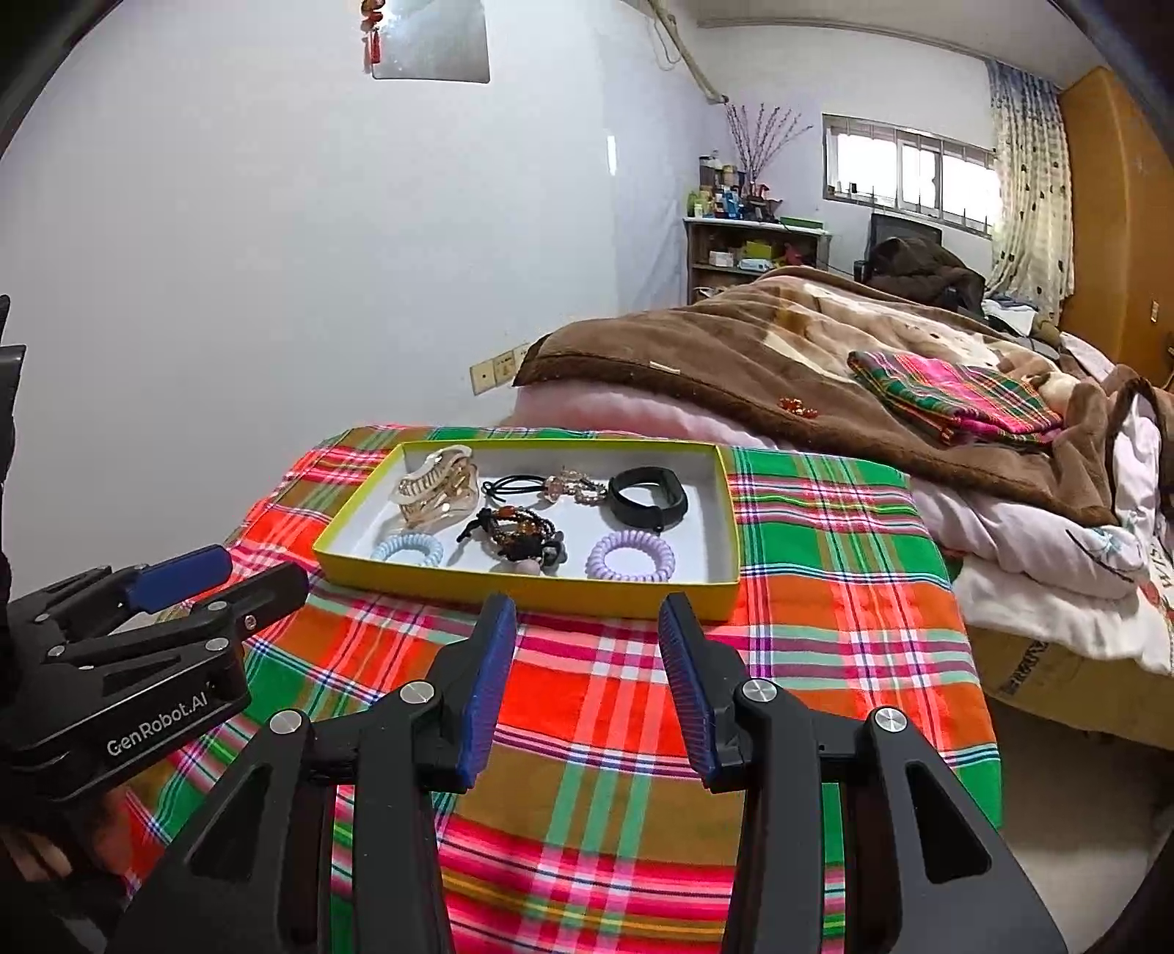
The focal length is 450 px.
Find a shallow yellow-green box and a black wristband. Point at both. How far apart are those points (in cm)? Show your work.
Shallow yellow-green box: pixel (703, 541), depth ≈ 29.9 cm
Black wristband: pixel (633, 514), depth ≈ 30.9 cm
Offset across the image ≈ 5.1 cm
Depth offset = 30.9 − 29.9 = 1.0 cm
Straight-line distance = √(offset across the image² + depth offset²) = √(5.1² + 1.0²) = 5.2 cm
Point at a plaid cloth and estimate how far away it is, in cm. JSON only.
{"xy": [588, 839], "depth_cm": 15.1}
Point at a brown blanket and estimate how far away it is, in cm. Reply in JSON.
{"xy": [772, 339], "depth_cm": 67.0}
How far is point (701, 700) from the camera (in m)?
0.078
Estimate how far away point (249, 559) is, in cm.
30.3
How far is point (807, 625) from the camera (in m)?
0.231
